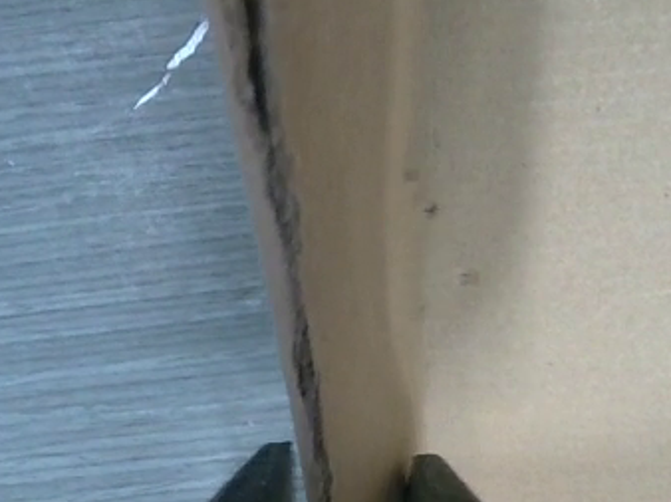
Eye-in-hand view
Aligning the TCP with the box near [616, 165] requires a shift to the right.
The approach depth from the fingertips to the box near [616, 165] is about 24 mm.
